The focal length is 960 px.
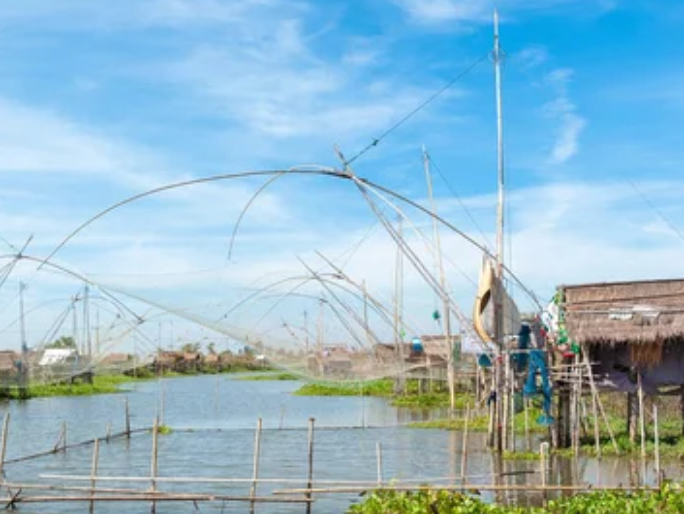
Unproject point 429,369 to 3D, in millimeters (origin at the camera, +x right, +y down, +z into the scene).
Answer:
(2645, 3419, 28968)

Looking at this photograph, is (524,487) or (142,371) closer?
(524,487)

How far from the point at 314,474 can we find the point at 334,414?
1309cm

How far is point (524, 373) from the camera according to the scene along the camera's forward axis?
15.7 m

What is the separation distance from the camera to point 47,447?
61.9 ft

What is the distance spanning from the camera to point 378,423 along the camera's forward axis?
22.9 m

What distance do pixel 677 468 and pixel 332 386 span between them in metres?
29.3

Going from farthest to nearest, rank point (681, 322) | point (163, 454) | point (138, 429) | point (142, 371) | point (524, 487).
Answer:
1. point (142, 371)
2. point (138, 429)
3. point (163, 454)
4. point (681, 322)
5. point (524, 487)

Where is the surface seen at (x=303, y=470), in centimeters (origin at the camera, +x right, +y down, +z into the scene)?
(-61, 333, 1481)

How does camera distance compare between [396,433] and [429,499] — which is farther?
[396,433]

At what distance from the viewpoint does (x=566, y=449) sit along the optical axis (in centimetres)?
1548

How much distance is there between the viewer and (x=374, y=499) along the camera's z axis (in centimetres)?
1025

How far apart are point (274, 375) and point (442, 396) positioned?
1379 inches

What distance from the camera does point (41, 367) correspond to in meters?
24.2

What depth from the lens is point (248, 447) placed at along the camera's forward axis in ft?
61.2

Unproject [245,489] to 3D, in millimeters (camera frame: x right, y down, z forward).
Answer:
(-1312, 3150, 12807)

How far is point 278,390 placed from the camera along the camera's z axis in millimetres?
45063

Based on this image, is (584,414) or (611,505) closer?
(611,505)

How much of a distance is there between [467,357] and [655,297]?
11.3 metres

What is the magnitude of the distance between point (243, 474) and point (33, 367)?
12.8 m

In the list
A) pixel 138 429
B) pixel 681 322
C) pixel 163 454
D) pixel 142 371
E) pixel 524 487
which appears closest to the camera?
pixel 524 487

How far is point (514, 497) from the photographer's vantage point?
11.4 m

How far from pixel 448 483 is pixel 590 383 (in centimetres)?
411
